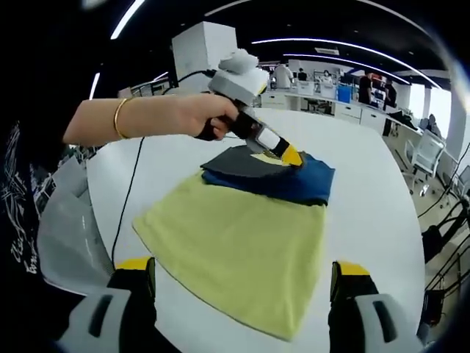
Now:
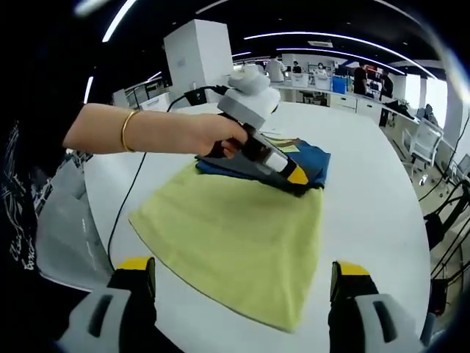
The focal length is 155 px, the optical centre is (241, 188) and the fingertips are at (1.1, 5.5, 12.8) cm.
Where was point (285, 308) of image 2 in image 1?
[286, 318]
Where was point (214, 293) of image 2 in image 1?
[218, 303]
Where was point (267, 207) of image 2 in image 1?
[272, 220]
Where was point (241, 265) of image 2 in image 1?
[245, 277]
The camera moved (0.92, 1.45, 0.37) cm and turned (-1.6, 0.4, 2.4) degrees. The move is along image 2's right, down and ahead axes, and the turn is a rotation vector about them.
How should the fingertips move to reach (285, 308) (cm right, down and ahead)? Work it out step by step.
Same point in image 1: (286, 318)
Lens distortion: too large to triangulate
Estimated depth ≈ 13.4 cm
Right of the camera ≈ 5.1 cm
Down from the camera ≈ 13.7 cm
From the fingertips = (right, down, depth) - fingertips = (5.1, 13.7, 13.4) - (1.1, 5.5, 12.8) = (4.0, 8.2, 0.6) cm
Between the fingers? no
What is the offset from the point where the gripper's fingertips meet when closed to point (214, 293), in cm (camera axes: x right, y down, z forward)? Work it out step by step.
Same point in image 1: (218, 303)
Lens distortion: too large to triangulate
Estimated depth ≈ 15.9 cm
Right of the camera ≈ -3.4 cm
Down from the camera ≈ 12.9 cm
From the fingertips = (right, down, depth) - fingertips = (-3.4, 12.9, 15.9) - (1.1, 5.5, 12.8) = (-4.5, 7.4, 3.1) cm
Between the fingers? no
